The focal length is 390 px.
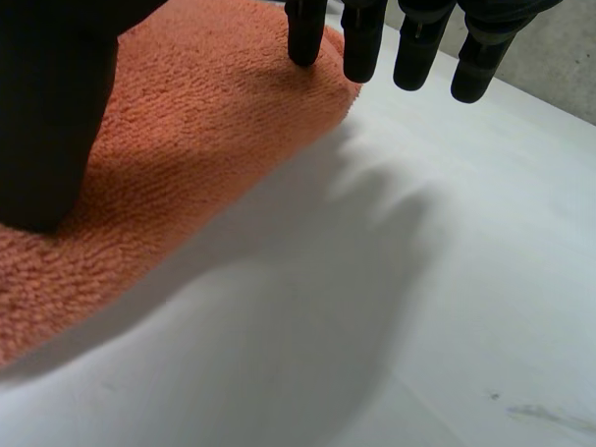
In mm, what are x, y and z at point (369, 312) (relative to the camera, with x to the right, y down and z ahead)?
(25, 32, 138)

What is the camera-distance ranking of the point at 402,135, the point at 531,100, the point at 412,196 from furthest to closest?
the point at 531,100, the point at 402,135, the point at 412,196

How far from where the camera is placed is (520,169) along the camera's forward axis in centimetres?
28.4

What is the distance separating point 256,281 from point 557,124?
450 millimetres

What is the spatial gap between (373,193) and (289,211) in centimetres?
5.4

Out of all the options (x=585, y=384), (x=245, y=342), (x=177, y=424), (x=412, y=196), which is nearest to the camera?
(x=177, y=424)

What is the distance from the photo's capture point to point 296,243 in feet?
0.51

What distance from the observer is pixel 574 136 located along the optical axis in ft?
1.37

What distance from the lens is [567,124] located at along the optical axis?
455 mm

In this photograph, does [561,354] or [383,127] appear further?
[383,127]

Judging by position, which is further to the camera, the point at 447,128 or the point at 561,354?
the point at 447,128

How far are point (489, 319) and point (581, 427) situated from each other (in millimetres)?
42

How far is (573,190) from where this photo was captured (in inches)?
11.20

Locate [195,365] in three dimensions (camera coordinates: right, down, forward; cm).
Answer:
(-2.9, 4.1, 11.0)

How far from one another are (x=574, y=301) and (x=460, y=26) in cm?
51.7

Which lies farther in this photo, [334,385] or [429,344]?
[429,344]

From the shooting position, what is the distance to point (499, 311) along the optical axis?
15.7 cm

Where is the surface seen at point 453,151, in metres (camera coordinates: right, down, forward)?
(0.109, -0.050, 0.273)

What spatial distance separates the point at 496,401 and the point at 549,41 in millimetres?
548

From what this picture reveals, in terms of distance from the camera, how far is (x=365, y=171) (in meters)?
0.22

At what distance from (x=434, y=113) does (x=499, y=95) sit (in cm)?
19.2

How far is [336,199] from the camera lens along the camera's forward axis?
0.611 ft

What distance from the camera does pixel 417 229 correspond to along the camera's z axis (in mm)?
186
